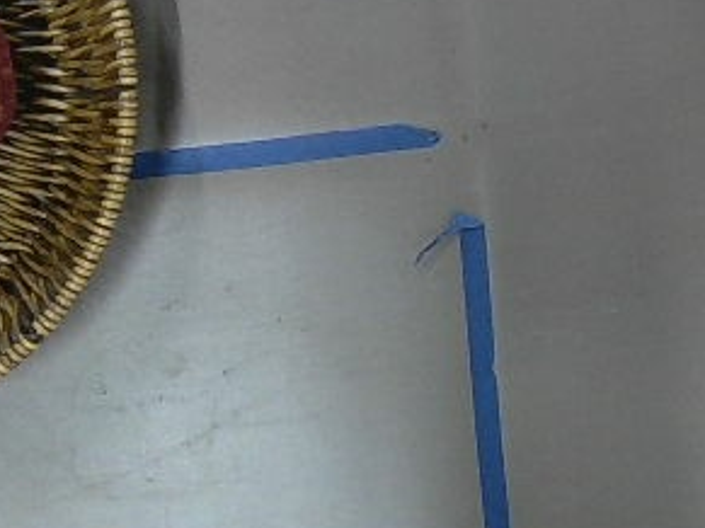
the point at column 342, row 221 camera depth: 0.43 m
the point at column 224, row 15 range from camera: 0.43 m
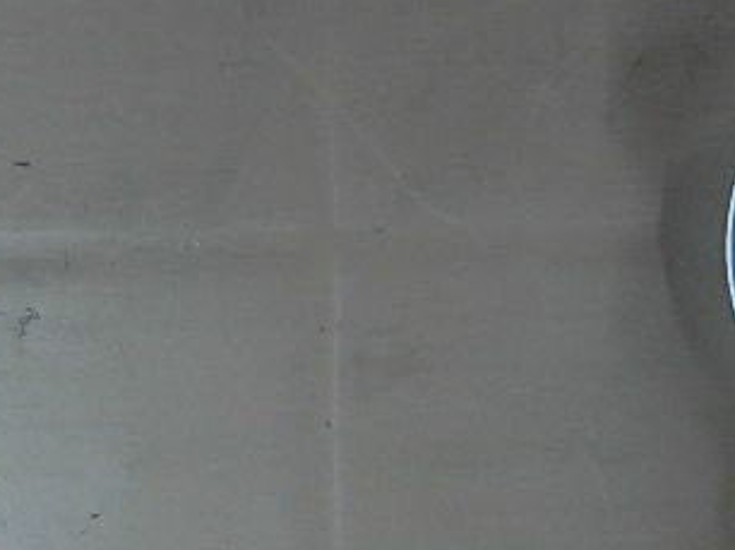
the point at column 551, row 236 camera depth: 0.44 m
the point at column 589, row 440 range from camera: 0.45 m
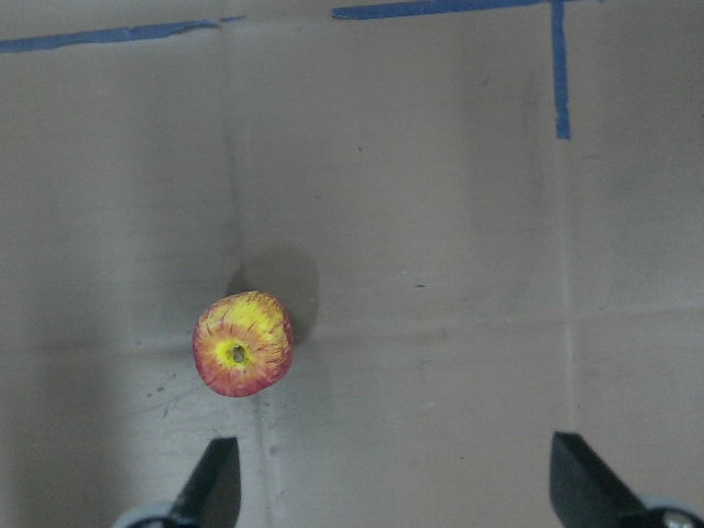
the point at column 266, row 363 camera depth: 0.33 m
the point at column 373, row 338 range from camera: 0.39 m
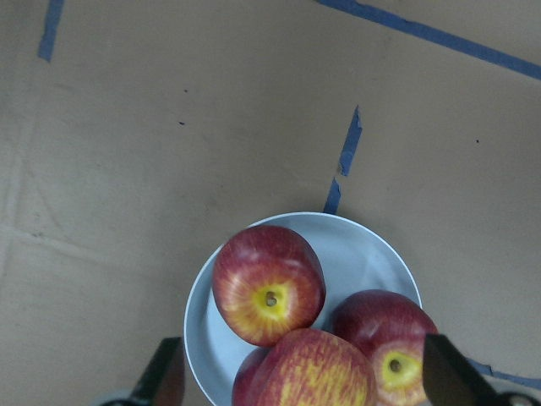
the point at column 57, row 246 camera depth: 0.30 m
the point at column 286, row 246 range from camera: 0.24 m
